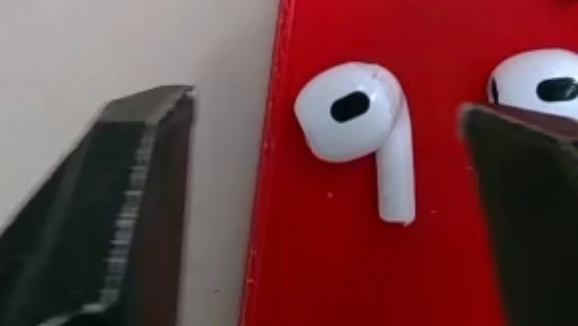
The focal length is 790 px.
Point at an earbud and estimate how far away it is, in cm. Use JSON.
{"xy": [352, 108], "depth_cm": 12.3}
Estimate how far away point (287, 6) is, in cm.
12.5
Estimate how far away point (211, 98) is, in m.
0.130
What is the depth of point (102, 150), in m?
0.079
